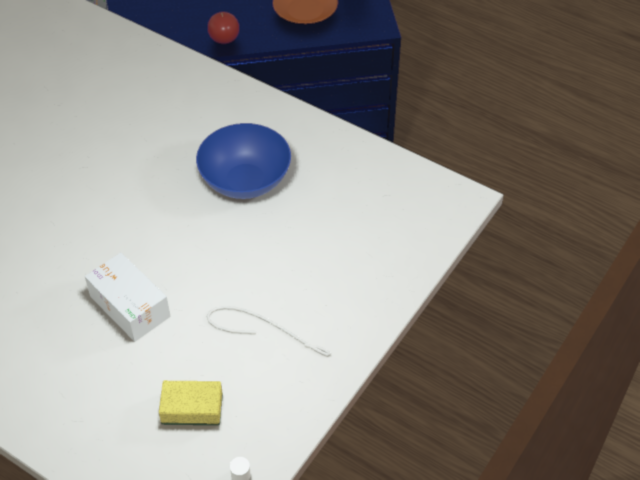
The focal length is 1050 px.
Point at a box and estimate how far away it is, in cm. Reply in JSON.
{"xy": [128, 296], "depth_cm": 169.3}
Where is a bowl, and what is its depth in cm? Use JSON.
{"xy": [243, 160], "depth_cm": 195.2}
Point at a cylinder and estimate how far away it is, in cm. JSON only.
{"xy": [240, 469], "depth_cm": 153.4}
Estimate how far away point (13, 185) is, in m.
1.92
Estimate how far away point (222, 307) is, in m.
1.74
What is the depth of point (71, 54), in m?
2.15
